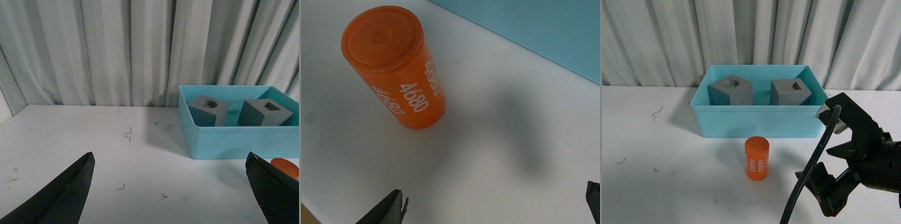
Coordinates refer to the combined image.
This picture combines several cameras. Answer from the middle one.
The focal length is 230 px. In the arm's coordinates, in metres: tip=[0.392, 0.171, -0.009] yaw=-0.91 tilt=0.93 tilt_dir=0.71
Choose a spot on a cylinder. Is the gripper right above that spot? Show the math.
Cylinder: pixel (394, 66)
Spot straight below the gripper: (483, 209)
Error right in the picture ~ -0.046 m
Error up in the picture ~ 0.063 m
Picture right, in the arm's axes = (cos(yaw), sin(yaw)) = (cos(-0.91), sin(-0.91)) = (0.614, -0.790)
Picture up, in the arm's axes = (-sin(yaw), cos(yaw)) = (0.790, 0.614)
Move = error right * picture right + error up * picture up = -0.046 * (0.614, -0.790) + 0.063 * (0.790, 0.614) = (0.022, 0.075) m
Goal = tip + move = (0.392, 0.171) + (0.022, 0.075) = (0.414, 0.246) m
Distance to move = sqrt(0.022**2 + 0.075**2) = 0.078 m
Lined up (within 0.02 m)? 0.078 >= 0.02, so no
